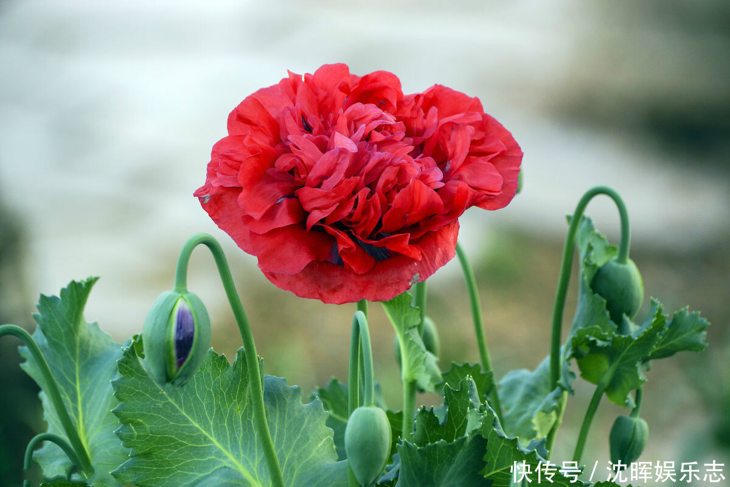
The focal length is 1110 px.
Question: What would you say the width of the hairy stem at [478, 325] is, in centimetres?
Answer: 0.3

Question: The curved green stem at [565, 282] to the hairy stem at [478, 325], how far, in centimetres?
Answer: 3.7

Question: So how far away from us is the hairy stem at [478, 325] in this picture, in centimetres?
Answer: 39.3

